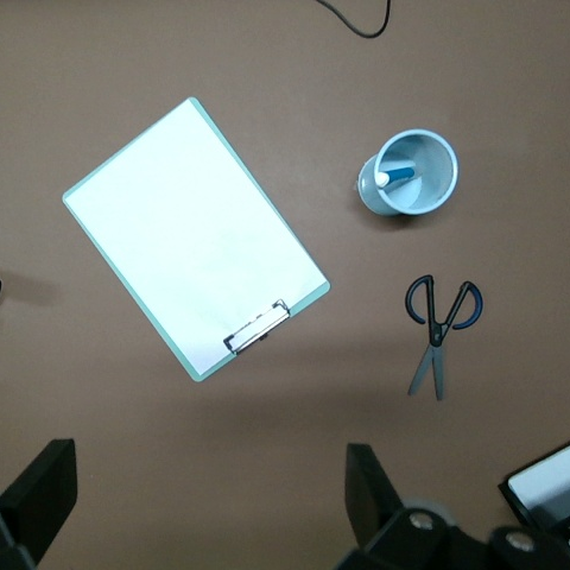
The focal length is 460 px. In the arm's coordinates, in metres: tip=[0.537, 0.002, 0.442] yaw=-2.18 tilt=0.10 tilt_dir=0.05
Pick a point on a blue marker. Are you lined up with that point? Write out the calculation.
Blue marker: pixel (397, 177)
Spot straight below the gripper: (254, 319)
Gap right in the picture ≈ 0.165 m
Gap up in the picture ≈ 0.167 m
Picture right, in the arm's axes = (cos(yaw), sin(yaw)) = (cos(-2.18), sin(-2.18)) = (-0.572, -0.820)
Picture up, in the arm's axes = (-sin(yaw), cos(yaw)) = (0.820, -0.572)
Move = gap right × picture right + gap up × picture up = 0.165 × (-0.572, -0.820) + 0.167 × (0.820, -0.572) = (0.043, -0.231) m
New position = tip + move = (0.537, 0.002) + (0.043, -0.231) = (0.580, -0.229) m
Distance to move = √(0.043² + (-0.231)²) = 0.235 m
Lined up (within 0.02 m)? 0.235 ≥ 0.02, so no
